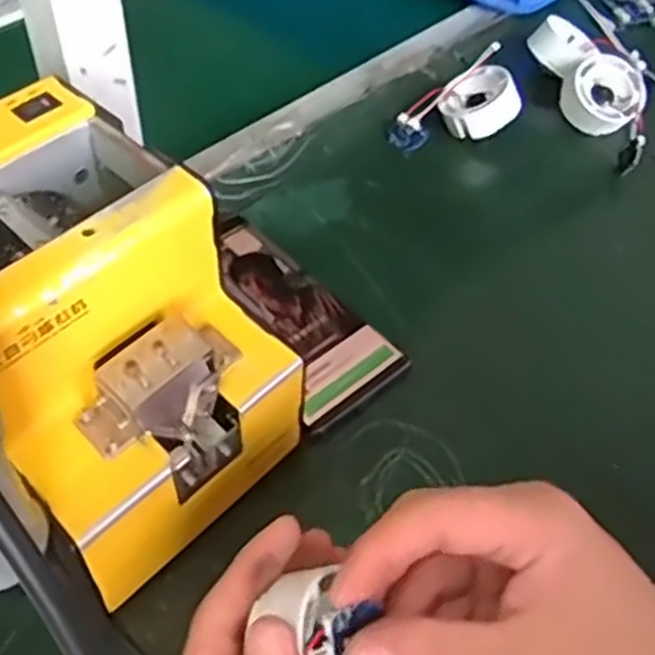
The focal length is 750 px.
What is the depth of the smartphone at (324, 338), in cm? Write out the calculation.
Opposite edges: (219, 219), (386, 385)
Real span across the line of sight ≈ 14.1 cm
Apparent span = √((386 - 219)² + (385 - 219)²) = 235 px
Depth = focal length × real span / apparent span = 750 × 14.1 / 235 = 45.0 cm
